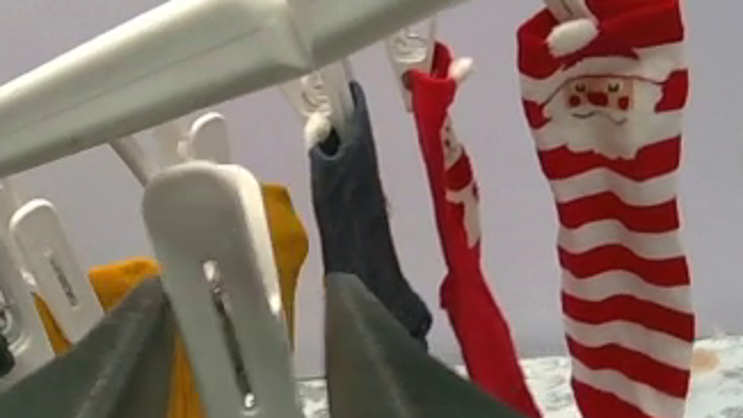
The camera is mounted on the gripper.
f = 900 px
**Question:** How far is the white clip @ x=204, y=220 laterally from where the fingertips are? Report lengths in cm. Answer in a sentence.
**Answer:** Seen from the wrist camera, the white clip @ x=204, y=220 is offset from the fingertips by 0.6 cm to the left.

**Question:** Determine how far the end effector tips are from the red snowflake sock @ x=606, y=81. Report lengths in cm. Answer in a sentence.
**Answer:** The separation between the fingertips and the red snowflake sock @ x=606, y=81 measures 31.3 cm.

